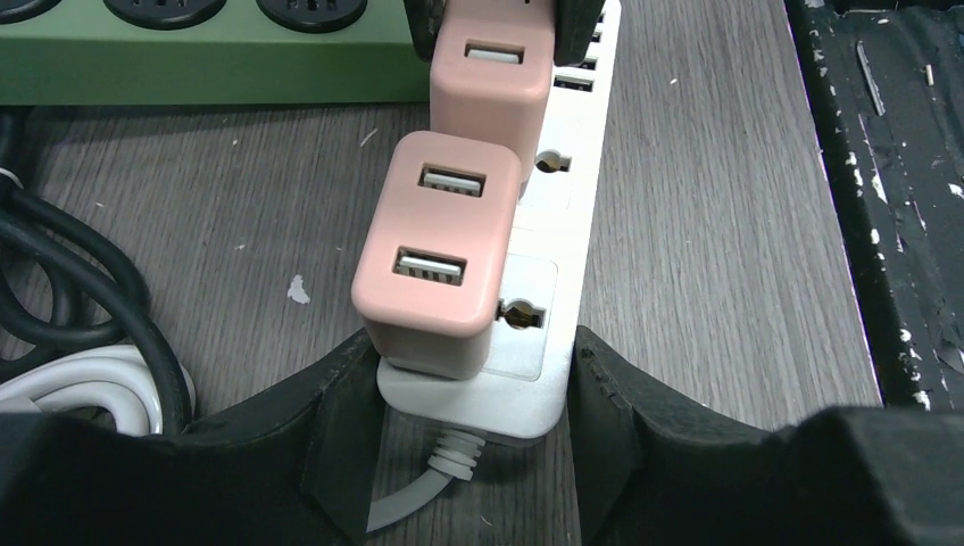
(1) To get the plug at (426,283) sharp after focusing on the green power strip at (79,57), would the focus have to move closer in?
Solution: yes
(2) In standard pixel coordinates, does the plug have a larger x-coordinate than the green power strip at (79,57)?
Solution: yes
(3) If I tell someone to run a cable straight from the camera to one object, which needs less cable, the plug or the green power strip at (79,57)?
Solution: the plug
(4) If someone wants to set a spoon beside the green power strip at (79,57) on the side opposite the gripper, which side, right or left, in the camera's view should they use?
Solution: left
